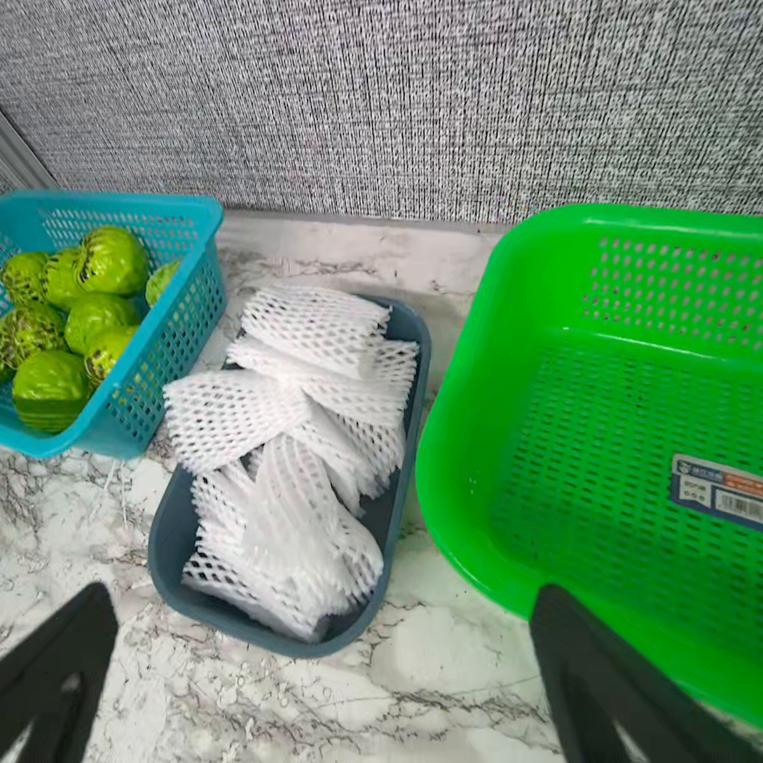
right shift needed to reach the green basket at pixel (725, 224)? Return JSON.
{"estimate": true}
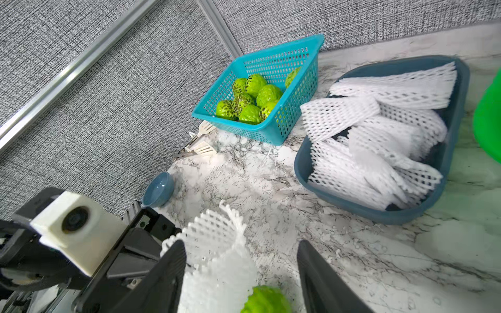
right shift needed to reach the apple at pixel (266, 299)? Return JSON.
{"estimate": true}
